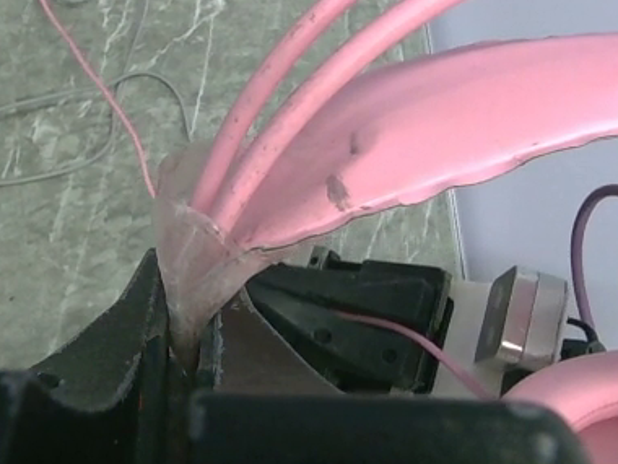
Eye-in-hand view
Is point (321, 222) nearer the camera than point (85, 122), or is it the reverse?
point (321, 222)
If you measured straight from point (85, 122) to point (355, 184) with a ruler, what would you get? In cm, please.
48
Tell me the distance from the viewpoint to point (324, 126). In cm, please.
11
What distance separates point (100, 331) from the camera? In cm, please.
9
Give me the depth of point (210, 357). In cm, please.
9
